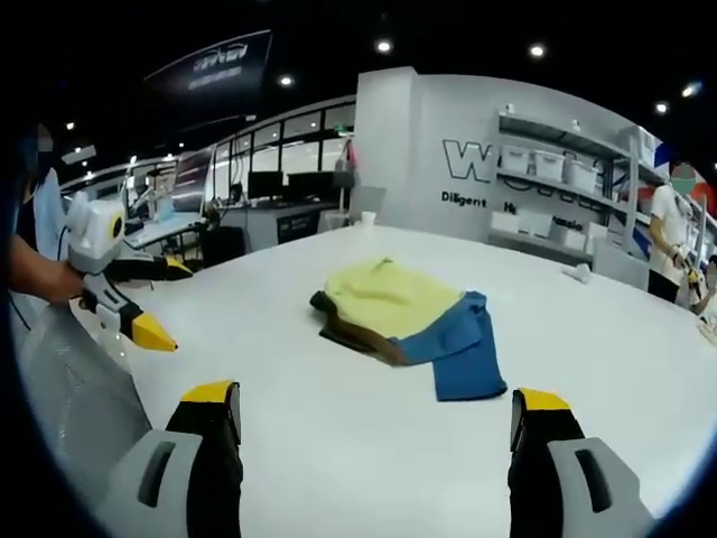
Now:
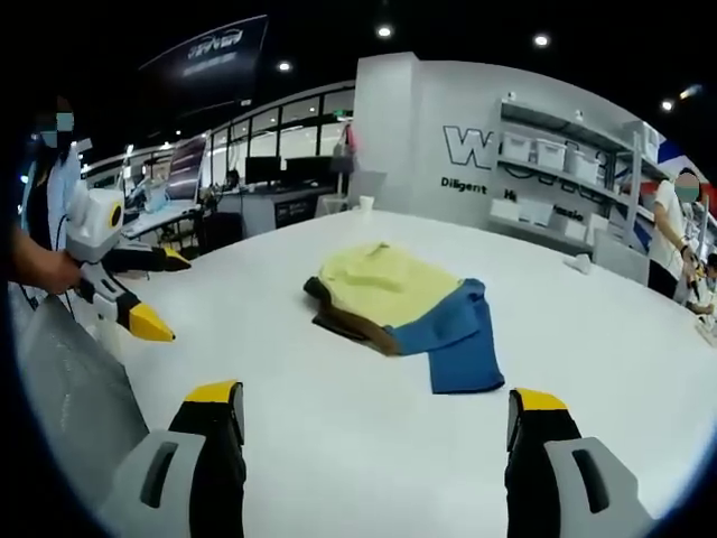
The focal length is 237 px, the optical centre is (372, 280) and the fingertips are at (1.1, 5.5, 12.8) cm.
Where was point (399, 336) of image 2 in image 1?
[404, 347]
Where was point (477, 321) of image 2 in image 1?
[479, 331]
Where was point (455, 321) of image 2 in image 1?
[458, 331]
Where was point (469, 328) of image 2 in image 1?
[472, 338]
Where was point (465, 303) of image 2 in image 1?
[467, 314]
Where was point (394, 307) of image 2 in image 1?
[399, 320]
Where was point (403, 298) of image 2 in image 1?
[407, 311]
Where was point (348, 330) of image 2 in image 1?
[355, 342]
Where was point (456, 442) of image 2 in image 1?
[460, 446]
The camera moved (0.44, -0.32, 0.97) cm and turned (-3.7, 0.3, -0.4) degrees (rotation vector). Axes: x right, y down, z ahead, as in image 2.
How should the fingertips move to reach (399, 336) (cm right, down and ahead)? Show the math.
In image 1: (404, 347)
Lens distortion: small
Corrected for the turn = (404, 347) rotated by (3.7, -0.3, 0.4) degrees = (402, 331)
Disparity in y = 331 - 336 = -5 px, too small to triangulate
Depth by eye ≈ 30.1 cm
Right of the camera ≈ 3.5 cm
Down from the camera ≈ 7.3 cm
From the fingertips = (right, down, depth) - fingertips = (3.5, 7.3, 30.1) - (1.1, 5.5, 12.8) = (2.4, 1.8, 17.3) cm
Between the fingers? no
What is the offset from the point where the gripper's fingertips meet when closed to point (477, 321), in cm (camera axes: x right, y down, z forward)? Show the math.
In image 1: (479, 331)
Lens distortion: small
Corrected for the turn = (479, 331) rotated by (3.7, -0.3, 0.4) degrees = (476, 316)
Disparity in y = 316 - 321 = -5 px, too small to triangulate
Depth by eye ≈ 33.8 cm
Right of the camera ≈ 16.3 cm
Down from the camera ≈ 6.3 cm
From the fingertips = (right, down, depth) - fingertips = (16.3, 6.3, 33.8) - (1.1, 5.5, 12.8) = (15.2, 0.8, 21.0) cm
Between the fingers? no
